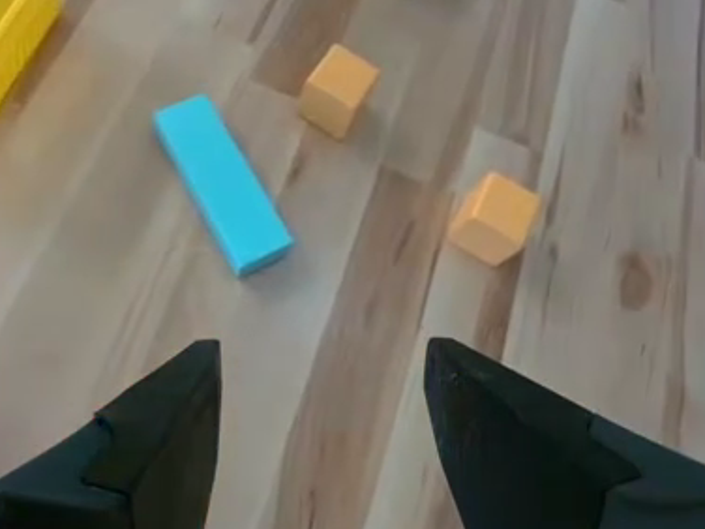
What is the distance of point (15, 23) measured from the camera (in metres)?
0.245

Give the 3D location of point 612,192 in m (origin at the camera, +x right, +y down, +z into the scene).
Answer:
(0.148, -0.042, 0.369)

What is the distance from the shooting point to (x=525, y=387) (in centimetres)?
8.8

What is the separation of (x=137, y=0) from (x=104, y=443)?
321mm

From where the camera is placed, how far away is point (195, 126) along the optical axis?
0.291 m

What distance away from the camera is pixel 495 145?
35.8 cm

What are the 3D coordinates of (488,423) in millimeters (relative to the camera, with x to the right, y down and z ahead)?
(18, 21, 85)

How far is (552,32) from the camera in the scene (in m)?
0.402

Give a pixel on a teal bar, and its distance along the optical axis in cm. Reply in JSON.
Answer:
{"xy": [222, 182], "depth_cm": 28.5}

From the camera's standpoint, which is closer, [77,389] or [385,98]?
[77,389]

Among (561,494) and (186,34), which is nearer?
(561,494)

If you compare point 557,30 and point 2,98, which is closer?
point 2,98

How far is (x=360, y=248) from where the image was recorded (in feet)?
1.019

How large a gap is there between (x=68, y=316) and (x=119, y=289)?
0.025 metres

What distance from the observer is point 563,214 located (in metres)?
0.354

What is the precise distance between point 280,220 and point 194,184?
0.145 ft

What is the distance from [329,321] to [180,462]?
0.219 meters

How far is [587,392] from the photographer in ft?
1.047
